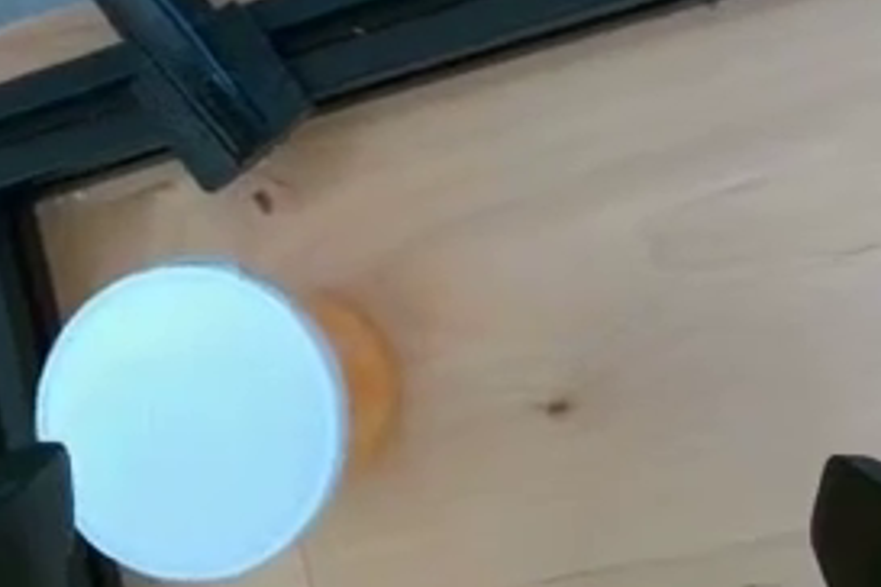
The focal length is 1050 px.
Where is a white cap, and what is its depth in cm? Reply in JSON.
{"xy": [195, 395], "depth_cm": 14.9}
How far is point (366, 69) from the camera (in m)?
0.190
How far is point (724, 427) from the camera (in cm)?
19.6
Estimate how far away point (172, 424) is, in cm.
15.0
